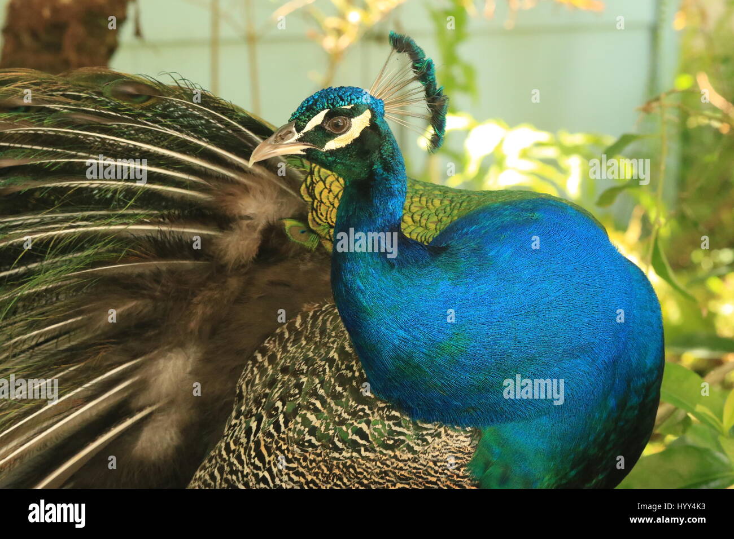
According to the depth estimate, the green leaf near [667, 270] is 37.6 inches from the camera.
